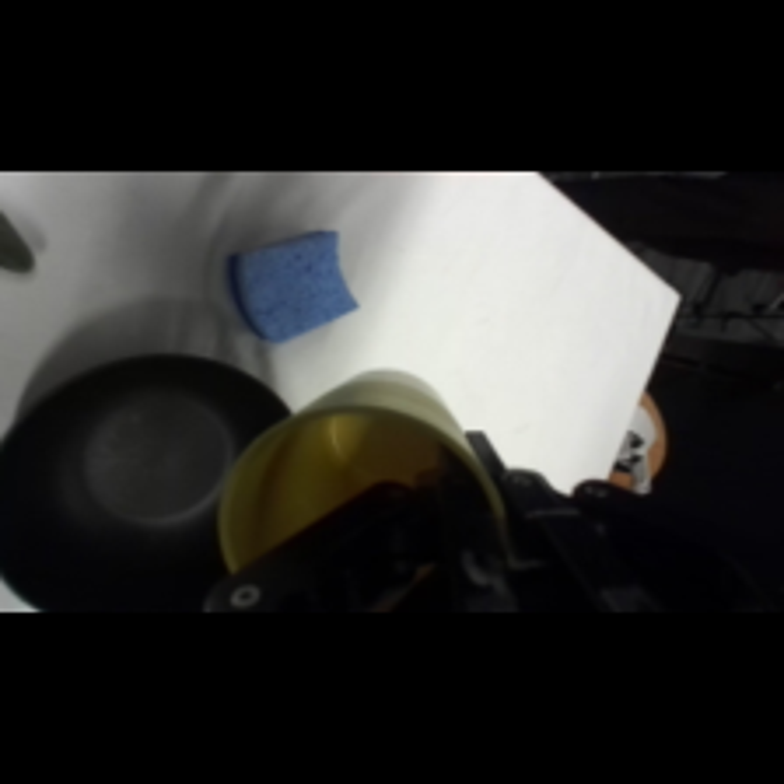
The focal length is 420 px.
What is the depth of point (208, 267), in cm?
28.5
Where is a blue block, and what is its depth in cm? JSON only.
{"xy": [288, 288], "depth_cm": 27.6}
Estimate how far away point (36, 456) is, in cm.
24.2
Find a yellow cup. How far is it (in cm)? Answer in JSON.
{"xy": [372, 428], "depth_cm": 18.5}
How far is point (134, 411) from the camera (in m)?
0.278
